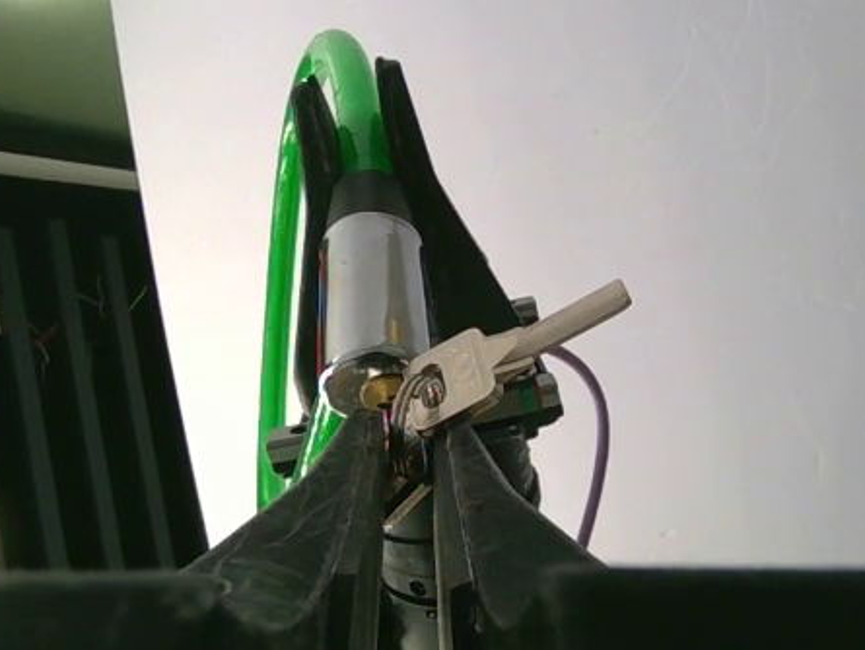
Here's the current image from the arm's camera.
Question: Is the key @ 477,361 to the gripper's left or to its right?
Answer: right

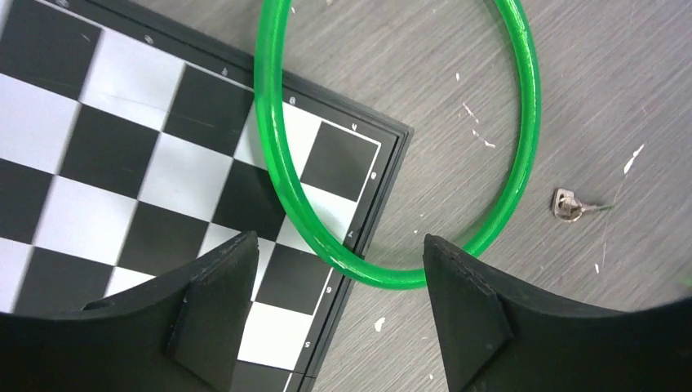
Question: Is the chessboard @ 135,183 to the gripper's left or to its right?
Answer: left

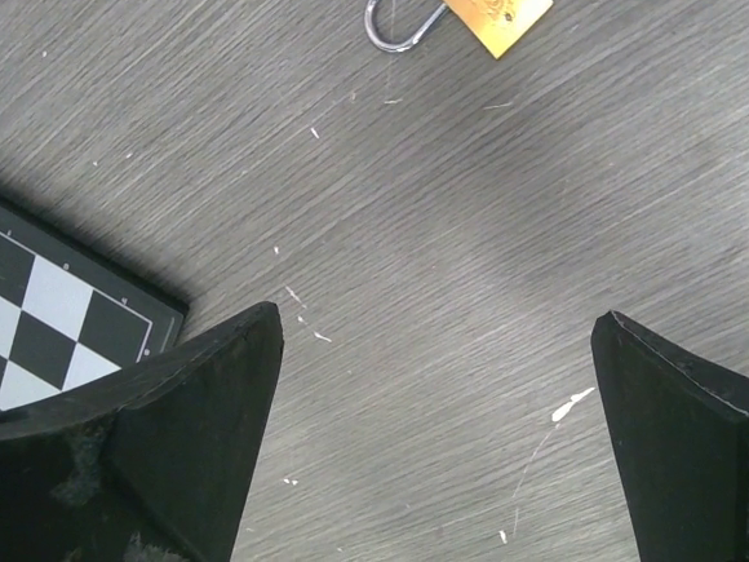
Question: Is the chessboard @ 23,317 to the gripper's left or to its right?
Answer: left

